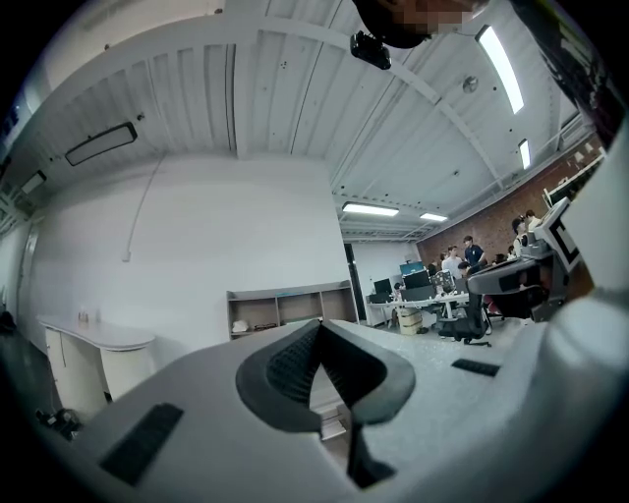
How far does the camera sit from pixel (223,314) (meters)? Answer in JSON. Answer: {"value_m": 0.86}
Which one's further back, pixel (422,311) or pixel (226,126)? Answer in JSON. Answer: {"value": "pixel (422,311)"}
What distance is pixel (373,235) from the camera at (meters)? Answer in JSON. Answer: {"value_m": 4.47}
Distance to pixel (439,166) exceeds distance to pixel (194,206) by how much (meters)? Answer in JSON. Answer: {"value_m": 0.93}
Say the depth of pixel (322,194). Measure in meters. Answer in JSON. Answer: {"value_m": 1.50}
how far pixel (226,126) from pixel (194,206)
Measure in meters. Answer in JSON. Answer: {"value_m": 0.89}
